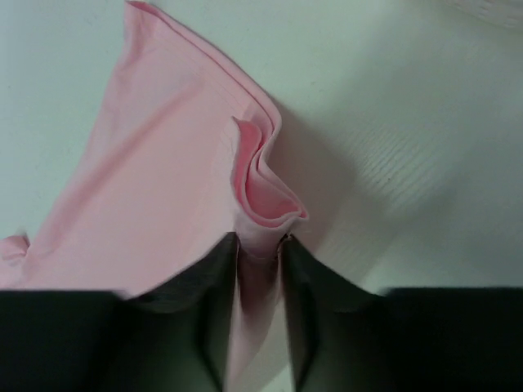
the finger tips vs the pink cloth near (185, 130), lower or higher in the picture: lower
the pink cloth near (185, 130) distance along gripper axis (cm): 12.8
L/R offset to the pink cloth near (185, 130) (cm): 5.7 left
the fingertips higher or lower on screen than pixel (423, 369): higher
